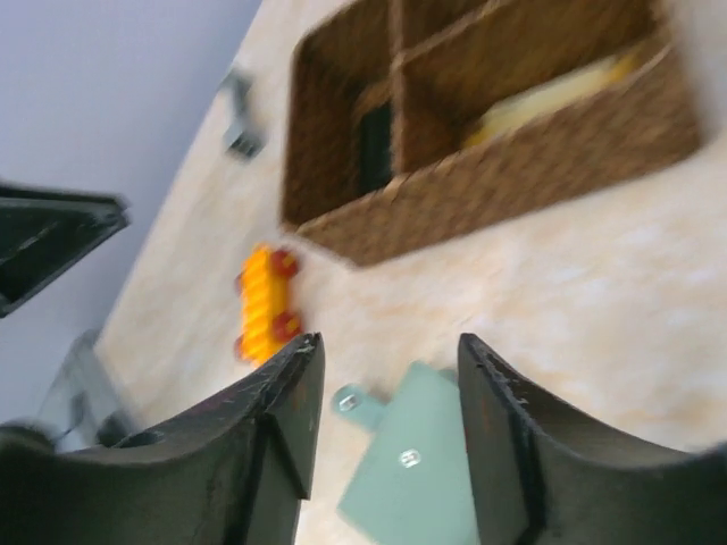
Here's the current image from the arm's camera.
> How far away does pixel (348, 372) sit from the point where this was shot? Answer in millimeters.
About 375 mm.
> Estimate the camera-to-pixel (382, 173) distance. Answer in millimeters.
About 410 mm.
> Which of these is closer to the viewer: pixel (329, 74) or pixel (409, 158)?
Pixel (409, 158).
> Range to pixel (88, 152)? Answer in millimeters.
About 686 mm.
